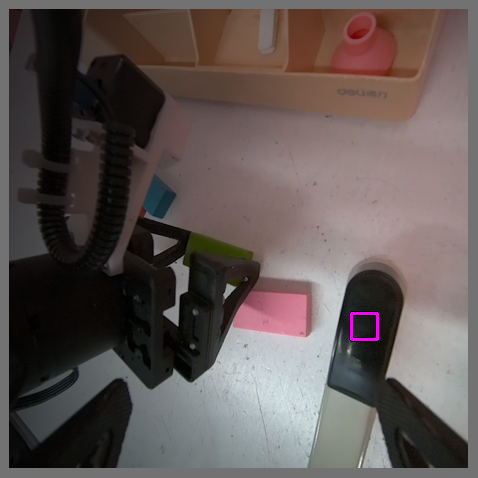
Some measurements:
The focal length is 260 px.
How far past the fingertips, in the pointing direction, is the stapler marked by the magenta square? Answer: ~4 cm
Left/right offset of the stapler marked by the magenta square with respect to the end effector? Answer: 5 cm right
